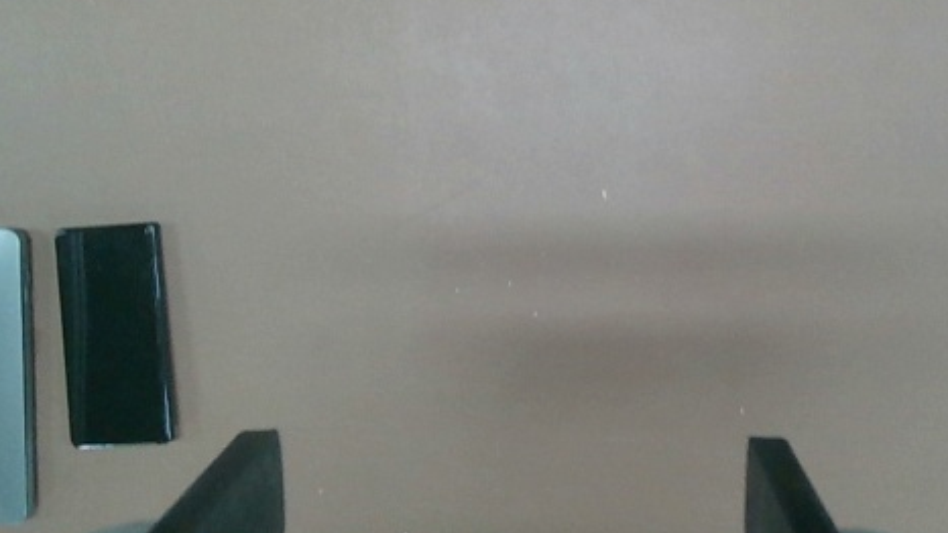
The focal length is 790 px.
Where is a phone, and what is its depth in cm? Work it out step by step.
Pixel: (119, 334)
Endpoints: (107, 227), (124, 444)
Size in the image = √((124 - 107)² + (444 - 227)²) = 218 px
Actual size ≈ 15.6 cm
Depth = focal length · actual size / size in the image = 790 · 15.6 / 218 = 56.5 cm
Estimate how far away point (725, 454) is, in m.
0.552
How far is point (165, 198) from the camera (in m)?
0.554
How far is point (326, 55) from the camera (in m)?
0.548
